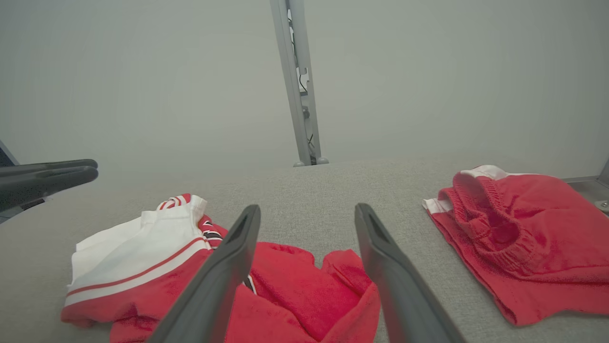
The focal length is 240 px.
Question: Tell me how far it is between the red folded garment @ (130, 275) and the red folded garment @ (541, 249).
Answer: The distance is about 34.9 centimetres.

